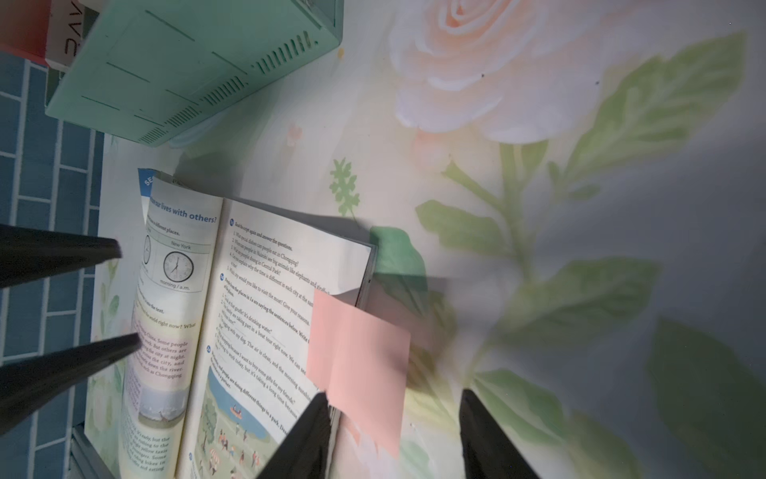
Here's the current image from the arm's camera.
Operator: Seen from the wrist camera, is moving the book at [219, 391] toward the pink sticky note a move to the right or to the left?
Robot: right
Operator: hey, quick one: if someone slid the book over to the pink sticky note, would it be getting closer to the camera or farther from it?
Robot: closer
